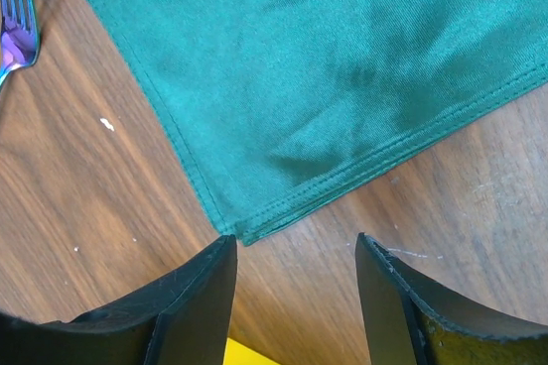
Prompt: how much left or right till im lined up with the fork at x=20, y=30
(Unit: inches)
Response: 5.6 in to the left

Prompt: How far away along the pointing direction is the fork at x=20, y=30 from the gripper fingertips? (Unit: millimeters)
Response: 111 mm

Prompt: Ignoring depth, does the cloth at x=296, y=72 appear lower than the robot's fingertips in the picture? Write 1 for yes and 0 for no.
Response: 0

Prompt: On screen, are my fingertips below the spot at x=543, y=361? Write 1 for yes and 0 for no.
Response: 0

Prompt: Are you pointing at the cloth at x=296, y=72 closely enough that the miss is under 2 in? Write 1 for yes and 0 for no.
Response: 1

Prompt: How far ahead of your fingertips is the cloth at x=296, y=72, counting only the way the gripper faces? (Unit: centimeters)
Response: 6.9 cm

